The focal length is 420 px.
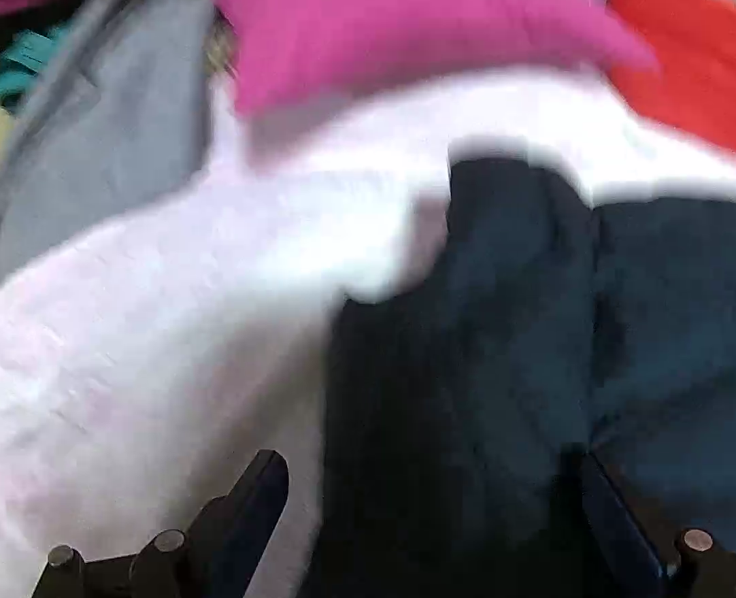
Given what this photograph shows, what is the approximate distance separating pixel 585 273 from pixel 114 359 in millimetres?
244

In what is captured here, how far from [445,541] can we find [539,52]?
39.8 cm

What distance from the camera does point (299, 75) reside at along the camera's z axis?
265 mm

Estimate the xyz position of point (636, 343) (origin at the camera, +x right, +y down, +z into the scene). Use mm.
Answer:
(90, 14, 120)

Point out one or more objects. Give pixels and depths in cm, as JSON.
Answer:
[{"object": "pink pillow", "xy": [396, 12], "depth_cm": 25.8}, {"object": "bed", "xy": [124, 386], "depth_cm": 19.7}]

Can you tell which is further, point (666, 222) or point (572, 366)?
point (666, 222)

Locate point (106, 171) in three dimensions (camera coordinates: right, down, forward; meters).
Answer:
(-0.255, -0.128, 0.332)

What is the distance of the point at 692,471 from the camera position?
0.092 metres

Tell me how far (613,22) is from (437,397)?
41.5cm

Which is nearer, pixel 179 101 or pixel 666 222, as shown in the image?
pixel 666 222

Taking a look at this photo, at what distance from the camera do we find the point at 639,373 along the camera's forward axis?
116 millimetres

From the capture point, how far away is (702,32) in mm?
414

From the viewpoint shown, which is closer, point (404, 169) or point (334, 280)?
point (334, 280)

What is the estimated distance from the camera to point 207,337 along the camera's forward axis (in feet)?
0.703

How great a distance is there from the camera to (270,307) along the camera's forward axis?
0.739 ft

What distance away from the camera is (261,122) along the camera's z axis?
393 mm

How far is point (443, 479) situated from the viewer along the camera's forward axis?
0.353 feet

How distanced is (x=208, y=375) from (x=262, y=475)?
0.379ft
